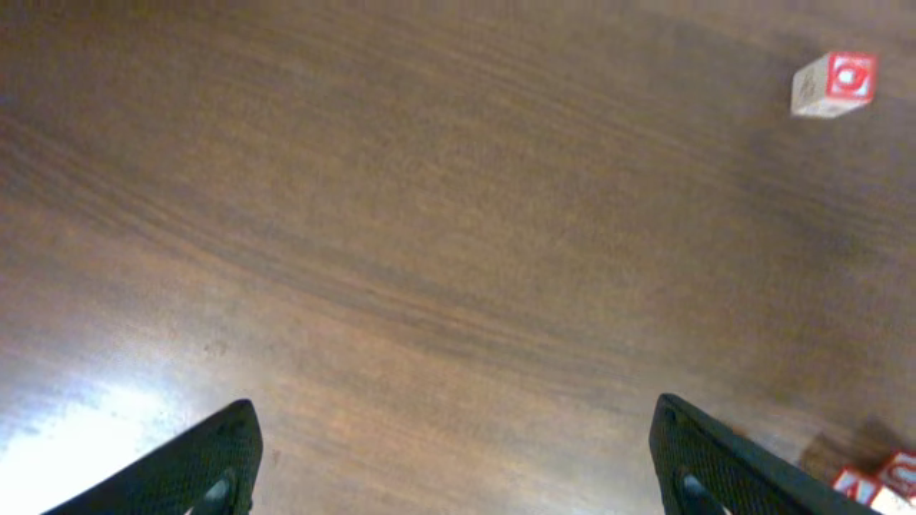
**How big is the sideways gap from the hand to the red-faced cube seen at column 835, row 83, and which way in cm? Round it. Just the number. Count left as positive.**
-24

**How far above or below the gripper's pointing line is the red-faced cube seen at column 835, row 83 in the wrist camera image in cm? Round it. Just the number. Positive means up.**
4

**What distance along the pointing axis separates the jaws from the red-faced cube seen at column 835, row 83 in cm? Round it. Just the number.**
24

